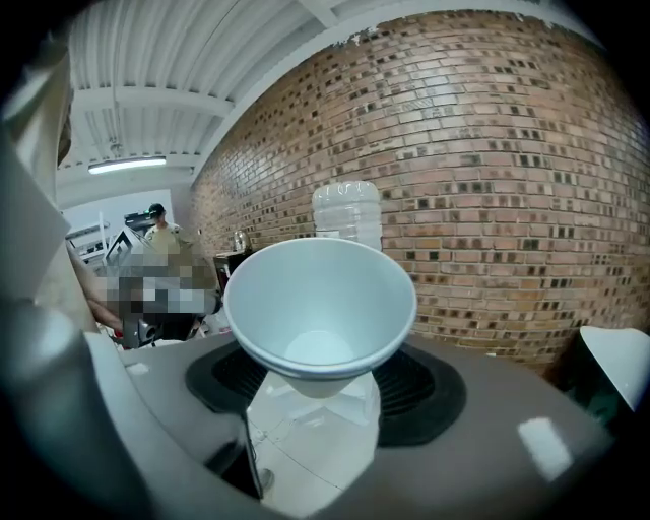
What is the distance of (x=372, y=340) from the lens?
8.5 centimetres

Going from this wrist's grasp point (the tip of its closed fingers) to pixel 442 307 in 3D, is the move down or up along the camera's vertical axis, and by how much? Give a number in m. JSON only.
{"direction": "down", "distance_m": 0.212}

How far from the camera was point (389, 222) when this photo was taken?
2.340ft

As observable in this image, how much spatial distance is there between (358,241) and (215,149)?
2.365 m

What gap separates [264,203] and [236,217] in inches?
23.32

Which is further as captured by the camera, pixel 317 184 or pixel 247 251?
pixel 247 251

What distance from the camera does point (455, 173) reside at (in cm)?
48.2

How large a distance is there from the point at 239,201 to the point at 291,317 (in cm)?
170.9

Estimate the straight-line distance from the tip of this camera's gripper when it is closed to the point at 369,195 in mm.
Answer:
441

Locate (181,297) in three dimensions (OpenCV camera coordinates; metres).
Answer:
(-0.155, 0.046, 0.130)

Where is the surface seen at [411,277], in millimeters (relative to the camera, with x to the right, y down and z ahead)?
(459, 114, 711)

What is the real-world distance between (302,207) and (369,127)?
0.623 metres

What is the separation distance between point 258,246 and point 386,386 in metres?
1.516

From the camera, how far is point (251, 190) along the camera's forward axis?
1283 millimetres

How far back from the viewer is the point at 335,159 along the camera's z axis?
779 millimetres

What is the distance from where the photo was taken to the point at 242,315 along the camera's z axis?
65 millimetres

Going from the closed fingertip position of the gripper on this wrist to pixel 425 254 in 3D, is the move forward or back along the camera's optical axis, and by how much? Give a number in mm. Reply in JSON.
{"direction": "forward", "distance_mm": 543}

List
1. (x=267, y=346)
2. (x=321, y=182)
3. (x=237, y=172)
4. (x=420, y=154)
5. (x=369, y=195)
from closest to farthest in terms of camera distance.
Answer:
(x=267, y=346), (x=369, y=195), (x=420, y=154), (x=321, y=182), (x=237, y=172)

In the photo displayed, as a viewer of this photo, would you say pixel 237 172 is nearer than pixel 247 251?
No

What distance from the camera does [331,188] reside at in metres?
0.450

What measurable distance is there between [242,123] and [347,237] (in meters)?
1.704

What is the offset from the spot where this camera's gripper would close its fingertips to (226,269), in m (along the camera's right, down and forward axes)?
(-0.685, 0.051, 0.905)

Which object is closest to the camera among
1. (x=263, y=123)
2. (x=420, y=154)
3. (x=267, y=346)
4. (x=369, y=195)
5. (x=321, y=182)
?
(x=267, y=346)

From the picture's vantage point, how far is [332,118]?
2.323 ft

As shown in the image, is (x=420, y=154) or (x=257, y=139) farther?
(x=257, y=139)

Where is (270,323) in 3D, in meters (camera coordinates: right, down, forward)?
(-0.032, 0.043, 0.089)

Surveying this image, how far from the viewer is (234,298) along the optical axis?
61 mm
